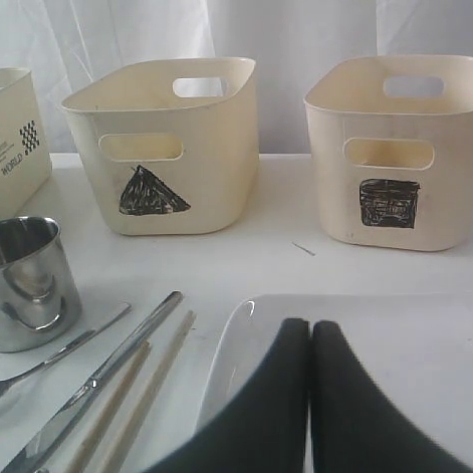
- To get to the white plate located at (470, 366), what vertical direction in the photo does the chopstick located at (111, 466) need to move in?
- Up.
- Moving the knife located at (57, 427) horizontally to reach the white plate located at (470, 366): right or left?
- Right.
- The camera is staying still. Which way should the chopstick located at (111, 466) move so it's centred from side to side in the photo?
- Right.
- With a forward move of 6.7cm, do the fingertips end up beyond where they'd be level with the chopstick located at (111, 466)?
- No.
